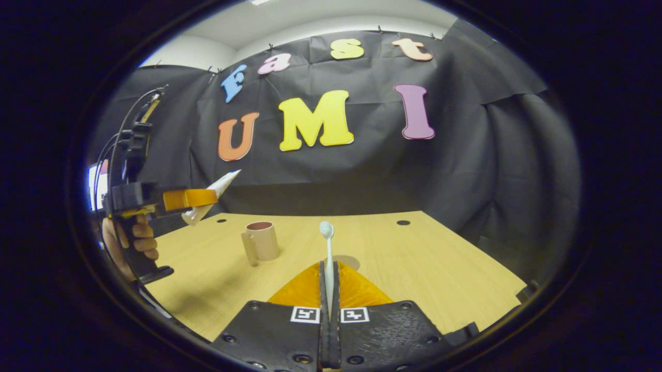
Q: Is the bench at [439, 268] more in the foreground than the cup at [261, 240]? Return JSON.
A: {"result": true}
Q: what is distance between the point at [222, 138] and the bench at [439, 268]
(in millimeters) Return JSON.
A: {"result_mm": 1235}
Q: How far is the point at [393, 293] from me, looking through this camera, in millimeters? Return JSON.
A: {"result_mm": 228}
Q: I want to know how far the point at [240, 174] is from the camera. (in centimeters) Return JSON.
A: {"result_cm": 82.0}
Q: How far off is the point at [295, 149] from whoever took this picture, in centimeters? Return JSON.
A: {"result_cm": 75.3}
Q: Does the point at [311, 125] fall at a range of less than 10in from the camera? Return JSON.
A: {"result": false}
